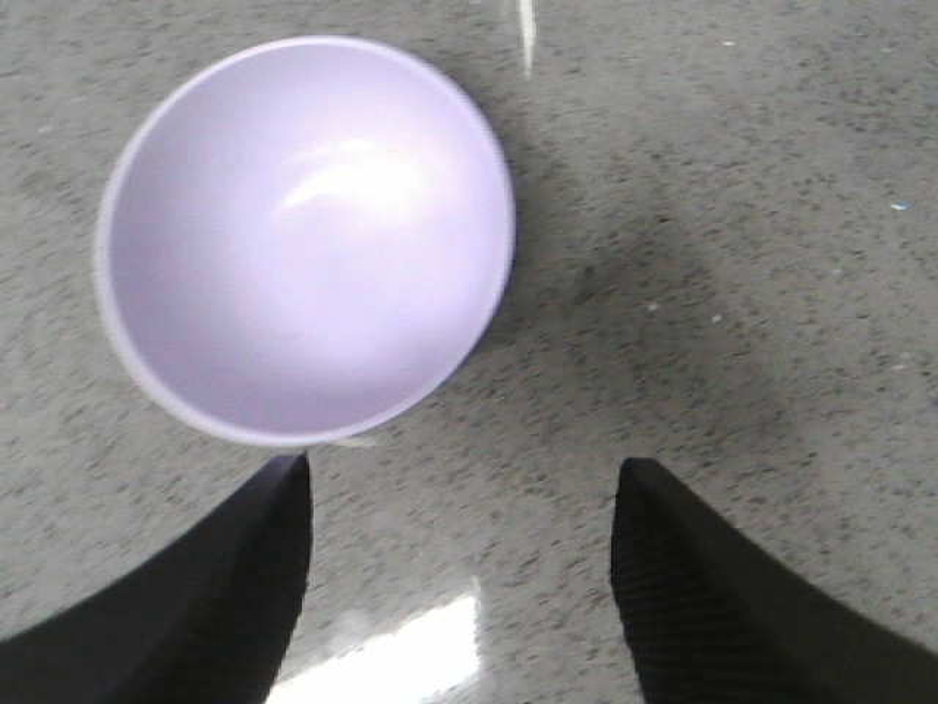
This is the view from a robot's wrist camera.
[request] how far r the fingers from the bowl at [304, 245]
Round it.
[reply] Approximately 19cm.
